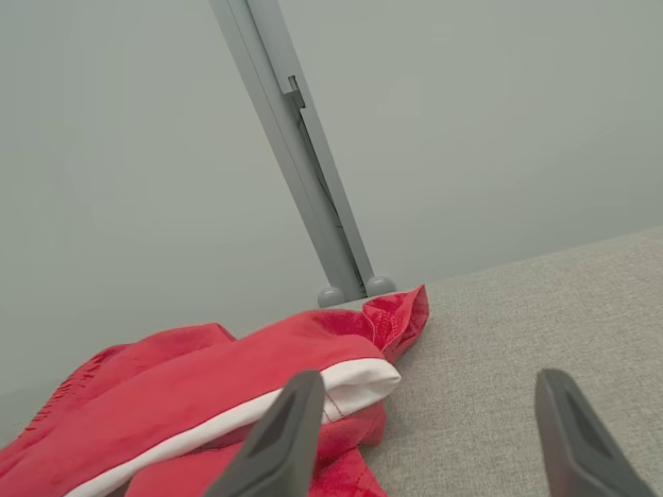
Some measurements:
Pixel column 471, row 234 — depth? I need it in millimetres.
Answer: 670 mm
Who is nearer to the camera, pixel column 466, row 339 or pixel column 130, row 99?
Answer: pixel column 466, row 339
I need the actual distance from pixel column 471, row 234 to pixel column 135, row 365, not the on-screen one. I need it in millimetres.
Answer: 473 mm
Give an estimate of the distance between pixel column 466, row 339 and pixel column 545, row 228. I need it in millimetres.
Answer: 422 mm
Tell me whether pixel column 135, row 365 is closer to the camera than pixel column 46, row 93. Reply YES or NO.
Answer: YES
how far is pixel column 46, row 93 from pixel column 363, row 30 in real life
I need it in millimetres.
Answer: 376 mm
